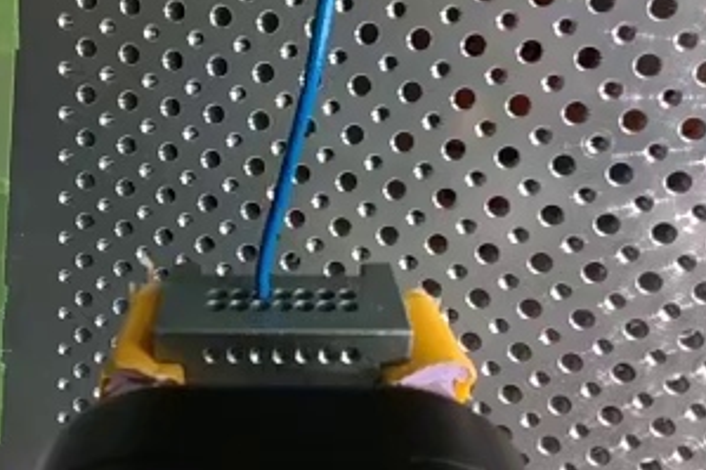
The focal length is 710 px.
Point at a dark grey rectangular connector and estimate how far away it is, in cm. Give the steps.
Location: (319, 336)
Edges: (156, 327), (409, 324)
Span in pixels = √((409 - 156)² + (327 - 324)²) = 253 px
True span ≈ 4.3 cm
Depth = focal length · true span / span in pixels = 710 · 4.3 / 253 = 12.1 cm
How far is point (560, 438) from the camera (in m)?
0.303
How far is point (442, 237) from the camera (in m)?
0.292
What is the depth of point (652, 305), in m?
0.277
